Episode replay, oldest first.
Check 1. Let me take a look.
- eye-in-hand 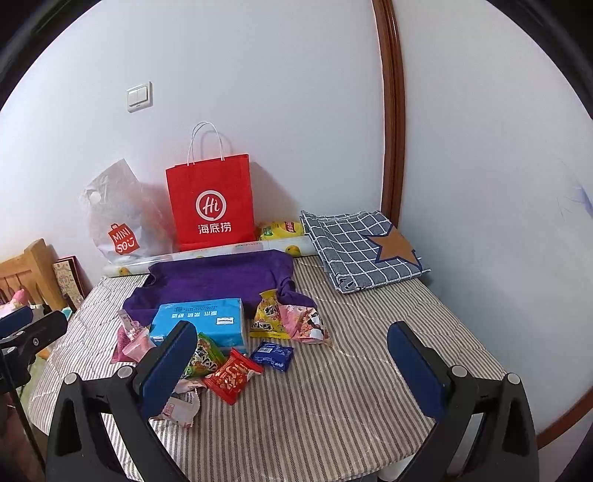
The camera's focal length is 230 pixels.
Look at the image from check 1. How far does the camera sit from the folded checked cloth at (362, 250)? 57.4 centimeters.
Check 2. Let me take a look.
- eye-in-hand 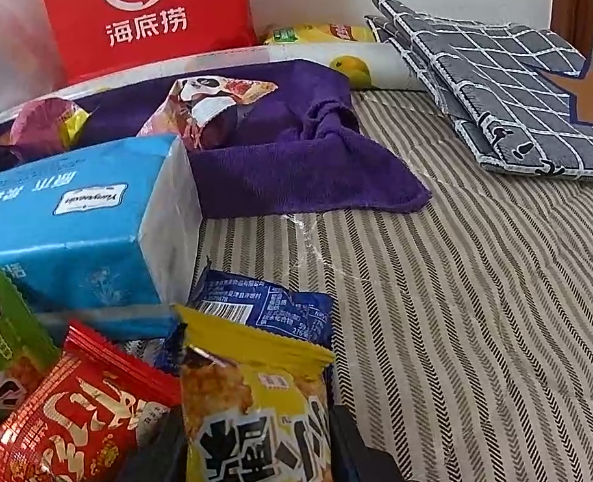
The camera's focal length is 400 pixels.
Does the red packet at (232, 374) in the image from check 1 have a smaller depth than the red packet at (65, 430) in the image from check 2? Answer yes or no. No.
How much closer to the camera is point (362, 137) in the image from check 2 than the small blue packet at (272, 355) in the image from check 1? 10.2 centimeters.
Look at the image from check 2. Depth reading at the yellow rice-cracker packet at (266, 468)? 7.2 centimeters.
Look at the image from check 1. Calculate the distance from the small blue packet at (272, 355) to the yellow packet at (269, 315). 6.3 centimeters.
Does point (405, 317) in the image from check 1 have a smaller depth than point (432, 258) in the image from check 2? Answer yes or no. No.
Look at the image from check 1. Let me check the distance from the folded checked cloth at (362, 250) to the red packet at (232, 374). 43.6 centimeters.
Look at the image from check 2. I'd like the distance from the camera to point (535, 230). 20.4 centimeters.
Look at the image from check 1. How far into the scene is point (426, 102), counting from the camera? 45.2 centimeters.
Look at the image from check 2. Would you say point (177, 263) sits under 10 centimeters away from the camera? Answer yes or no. No.
